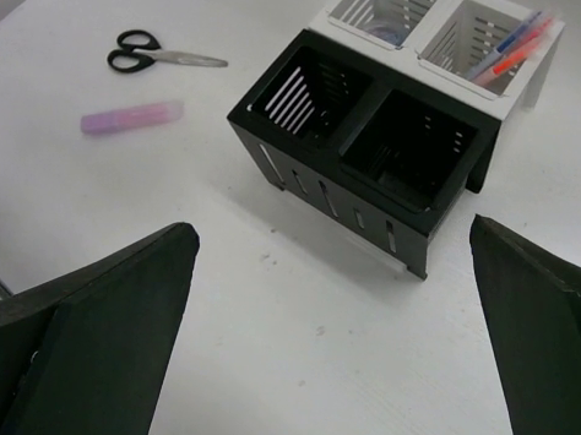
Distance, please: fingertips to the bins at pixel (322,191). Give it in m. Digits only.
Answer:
0.245
